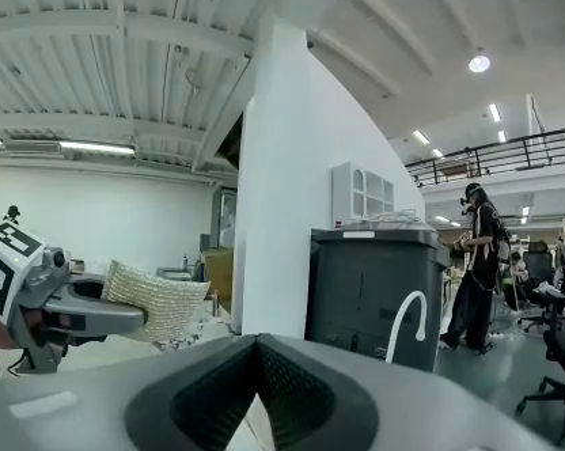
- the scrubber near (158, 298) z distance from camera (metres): 0.2
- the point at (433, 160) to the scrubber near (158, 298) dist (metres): 6.3
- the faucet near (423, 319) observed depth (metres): 0.5
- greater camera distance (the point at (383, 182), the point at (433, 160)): point at (433, 160)
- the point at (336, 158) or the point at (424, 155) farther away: point at (424, 155)
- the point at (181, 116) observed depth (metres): 2.2
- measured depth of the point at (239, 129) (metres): 2.3
